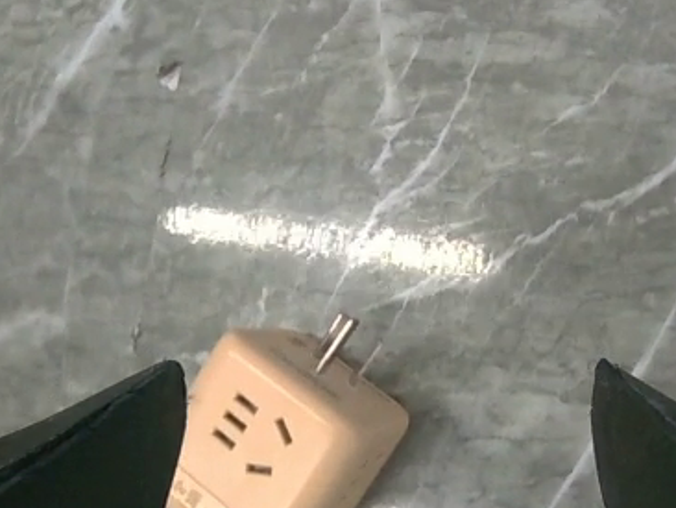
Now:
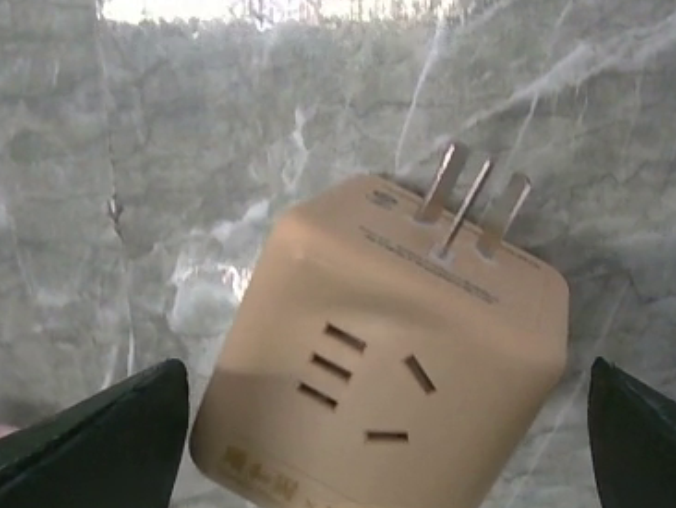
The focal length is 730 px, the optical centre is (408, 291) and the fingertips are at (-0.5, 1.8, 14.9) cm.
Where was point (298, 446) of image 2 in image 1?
[206, 470]
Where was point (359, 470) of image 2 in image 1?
[239, 491]
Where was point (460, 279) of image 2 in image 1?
[322, 384]
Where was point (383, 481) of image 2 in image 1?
[252, 500]
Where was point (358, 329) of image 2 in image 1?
[254, 398]
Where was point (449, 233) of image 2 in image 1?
[324, 360]
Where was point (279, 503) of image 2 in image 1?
out of view
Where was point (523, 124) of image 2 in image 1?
[397, 314]
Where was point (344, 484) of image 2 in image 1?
[228, 500]
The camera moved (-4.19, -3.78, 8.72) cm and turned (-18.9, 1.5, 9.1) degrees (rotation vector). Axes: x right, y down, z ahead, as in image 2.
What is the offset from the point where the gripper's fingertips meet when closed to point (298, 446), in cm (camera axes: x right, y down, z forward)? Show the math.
Same point in image 1: (206, 470)
Lens distortion: small
Corrected for the turn = (206, 470) rotated by (18.9, -1.5, -9.1) degrees = (203, 257)
Parallax in y = 257 - 446 = -189 px
Pixels from centre = 257 - 291 = -34 px
Depth = (focal length * move down - pixels from centre * move ahead) / parallax = (730 * (-3.78) - (-34) * 8.72) / (-189) = (-2759.4 - (-296.48)) / (-189) = -2462.92 / (-189) = 13.0 cm
Right of the camera = (x - centre x) * depth / focal length = (298 - 408) * 13.0 / 730 = -2.0 cm
Down from the camera = (y - centre y) * depth / focal length = (446 - 291) * 13.0 / 730 = 2.8 cm
Offset = (right, down, depth) - fingertips = (-2.0, 2.8, 13.0) - (-0.5, 1.8, 14.9) = (-1.5, 1.0, -1.9) cm
If I closed now, would that point be between the fingertips? yes
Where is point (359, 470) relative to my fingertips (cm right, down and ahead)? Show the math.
Same point in image 1: (239, 491)
Lens distortion: small
Corrected for the turn = (239, 491) rotated by (18.9, -1.5, -9.1) degrees = (240, 271)
Parallax in y = 271 - 470 = -199 px
Pixels from centre = 271 - 291 = -20 px
Depth = (focal length * move down - pixels from centre * move ahead) / parallax = (730 * (-3.78) - (-20) * 8.72) / (-199) = (-2759.4 - (-174.4)) / (-199) = -2585 / (-199) = 13.0 cm
Right of the camera = (x - centre x) * depth / focal length = (359 - 408) * 13.0 / 730 = -0.9 cm
Down from the camera = (y - centre y) * depth / focal length = (470 - 291) * 13.0 / 730 = 3.2 cm
Offset = (right, down, depth) - fingertips = (-0.9, 3.2, 13.0) - (-0.5, 1.8, 14.9) = (-0.4, 1.4, -1.9) cm
If I closed now, would that point be between the fingertips? yes
